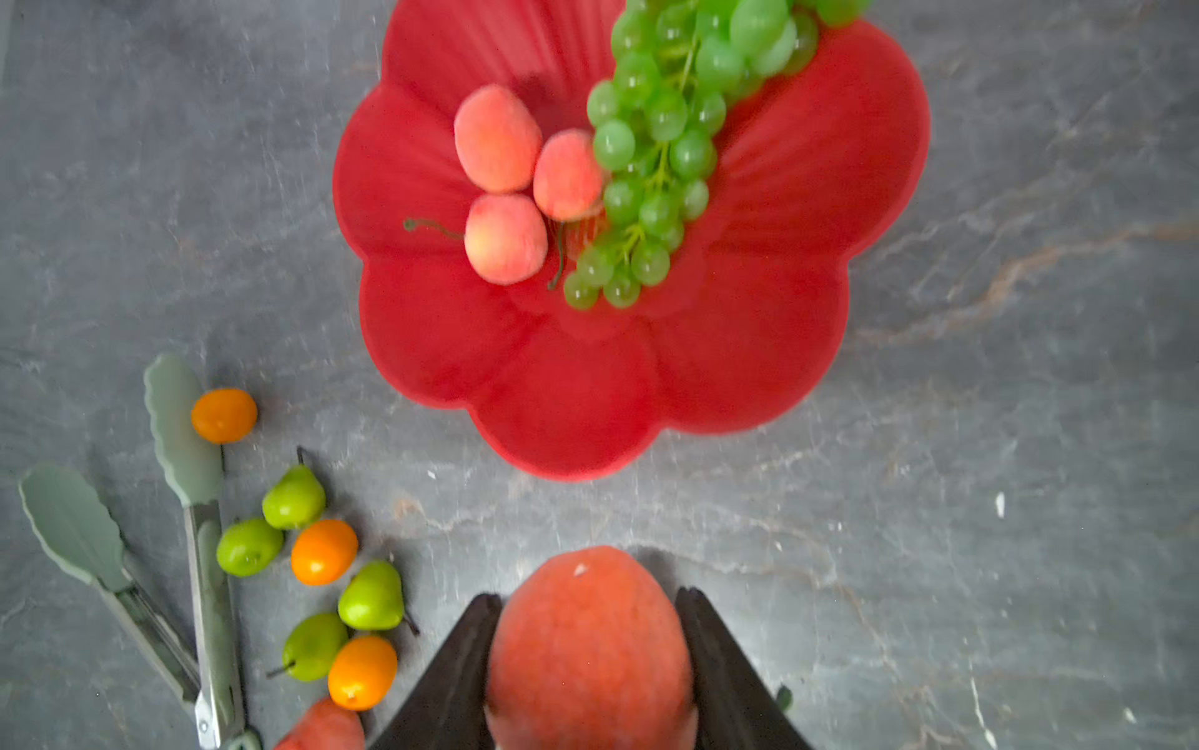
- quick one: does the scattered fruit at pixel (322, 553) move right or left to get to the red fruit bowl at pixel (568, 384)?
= right
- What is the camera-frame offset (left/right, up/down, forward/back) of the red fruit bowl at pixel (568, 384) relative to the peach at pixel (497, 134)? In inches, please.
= right by 1.3, down by 4.2, forward by 0.6
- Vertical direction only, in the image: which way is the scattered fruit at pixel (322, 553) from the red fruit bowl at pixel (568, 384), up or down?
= down
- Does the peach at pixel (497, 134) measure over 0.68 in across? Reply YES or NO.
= YES
